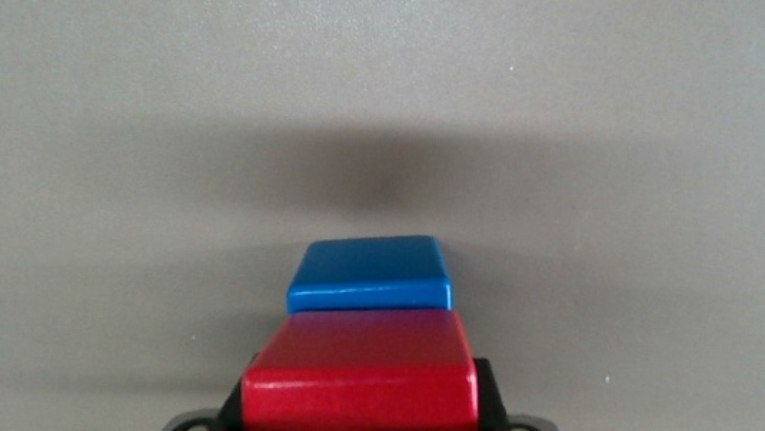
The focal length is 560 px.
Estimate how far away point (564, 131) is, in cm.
20.6
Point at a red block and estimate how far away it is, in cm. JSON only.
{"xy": [362, 414], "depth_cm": 11.4}
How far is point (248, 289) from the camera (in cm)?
21.2
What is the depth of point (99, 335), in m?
0.213
